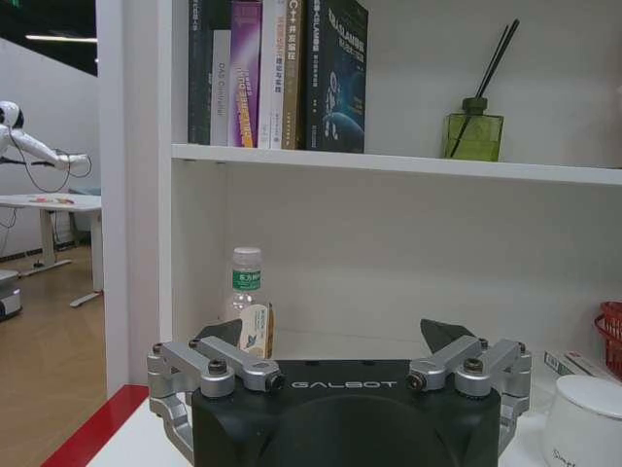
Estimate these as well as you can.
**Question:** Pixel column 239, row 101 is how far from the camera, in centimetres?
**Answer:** I'd say 52.9 centimetres.

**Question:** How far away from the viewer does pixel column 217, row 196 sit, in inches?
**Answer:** Estimated at 26.4 inches.

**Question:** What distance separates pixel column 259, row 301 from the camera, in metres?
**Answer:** I'd say 0.533 metres.

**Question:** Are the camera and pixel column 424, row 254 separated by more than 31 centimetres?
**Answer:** Yes.

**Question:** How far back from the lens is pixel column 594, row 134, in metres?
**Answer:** Roughly 0.649 metres from the viewpoint.

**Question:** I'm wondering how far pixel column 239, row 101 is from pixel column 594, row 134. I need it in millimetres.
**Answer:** Around 594 millimetres, point to point.

